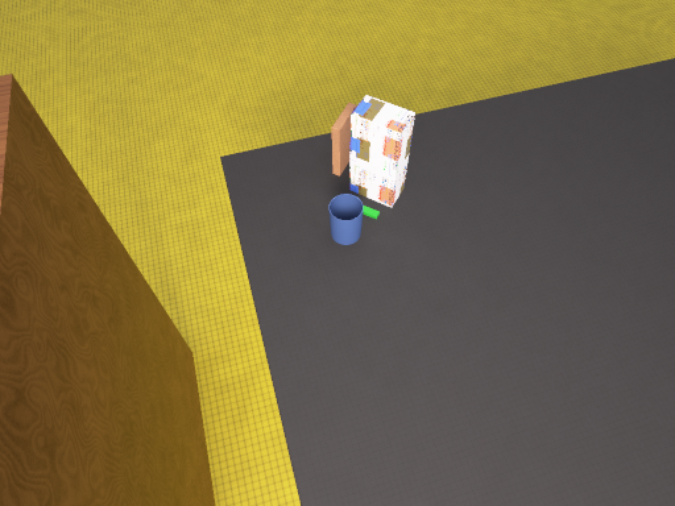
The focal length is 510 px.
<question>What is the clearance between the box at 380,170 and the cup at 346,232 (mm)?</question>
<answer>58 mm</answer>
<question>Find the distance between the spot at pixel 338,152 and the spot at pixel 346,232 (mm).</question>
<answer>157 mm</answer>
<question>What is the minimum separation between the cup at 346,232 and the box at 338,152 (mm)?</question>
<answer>99 mm</answer>
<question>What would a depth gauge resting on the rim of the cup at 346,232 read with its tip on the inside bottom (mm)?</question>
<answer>66 mm</answer>
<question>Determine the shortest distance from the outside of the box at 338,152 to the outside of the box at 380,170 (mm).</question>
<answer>31 mm</answer>
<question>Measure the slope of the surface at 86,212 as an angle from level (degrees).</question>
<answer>90°</answer>
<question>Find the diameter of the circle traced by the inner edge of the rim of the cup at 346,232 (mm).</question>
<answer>52 mm</answer>
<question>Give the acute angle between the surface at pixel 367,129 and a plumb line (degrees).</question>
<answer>0°</answer>
